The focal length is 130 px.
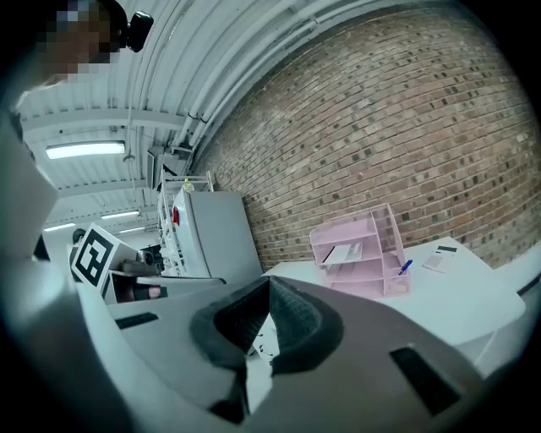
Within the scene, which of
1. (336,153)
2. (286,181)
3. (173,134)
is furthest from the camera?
(173,134)

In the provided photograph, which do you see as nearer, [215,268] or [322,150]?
[322,150]

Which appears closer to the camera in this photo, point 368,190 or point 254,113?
point 368,190

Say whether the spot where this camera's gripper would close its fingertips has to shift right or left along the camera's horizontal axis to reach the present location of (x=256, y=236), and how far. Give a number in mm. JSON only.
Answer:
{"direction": "left", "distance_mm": 124}

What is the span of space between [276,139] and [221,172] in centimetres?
84.6

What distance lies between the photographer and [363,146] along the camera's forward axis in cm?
58.5

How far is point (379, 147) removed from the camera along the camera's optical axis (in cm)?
53.3

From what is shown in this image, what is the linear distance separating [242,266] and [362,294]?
2.860 ft

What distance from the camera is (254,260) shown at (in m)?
1.123

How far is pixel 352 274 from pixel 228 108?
191.2 centimetres

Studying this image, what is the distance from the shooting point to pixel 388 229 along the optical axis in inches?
22.17

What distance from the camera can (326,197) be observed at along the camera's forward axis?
0.777m

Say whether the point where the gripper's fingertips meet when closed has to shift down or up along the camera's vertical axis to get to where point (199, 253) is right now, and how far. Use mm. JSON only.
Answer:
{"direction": "down", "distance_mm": 213}

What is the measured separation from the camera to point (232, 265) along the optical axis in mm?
940

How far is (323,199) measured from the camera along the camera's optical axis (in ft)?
2.601

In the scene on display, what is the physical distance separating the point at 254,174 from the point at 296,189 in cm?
45.9

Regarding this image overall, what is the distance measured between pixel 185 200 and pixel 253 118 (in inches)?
38.09

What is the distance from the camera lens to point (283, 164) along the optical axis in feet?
3.087

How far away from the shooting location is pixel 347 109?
588 millimetres

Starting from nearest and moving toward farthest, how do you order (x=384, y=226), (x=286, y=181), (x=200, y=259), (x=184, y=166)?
(x=384, y=226) < (x=200, y=259) < (x=286, y=181) < (x=184, y=166)

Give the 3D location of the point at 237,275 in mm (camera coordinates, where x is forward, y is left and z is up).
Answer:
(951, 262, -491)

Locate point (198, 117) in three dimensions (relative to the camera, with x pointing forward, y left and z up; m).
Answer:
(1.239, 0.890, 1.207)

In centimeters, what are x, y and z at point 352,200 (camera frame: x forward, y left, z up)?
(68.1, -48.8, 8.4)

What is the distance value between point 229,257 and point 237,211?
0.399m

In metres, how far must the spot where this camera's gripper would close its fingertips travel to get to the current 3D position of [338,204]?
0.772

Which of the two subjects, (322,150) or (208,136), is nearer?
(322,150)

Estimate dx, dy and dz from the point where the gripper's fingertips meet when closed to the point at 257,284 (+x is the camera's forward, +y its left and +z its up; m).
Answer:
(-0.013, 0.003, -0.003)
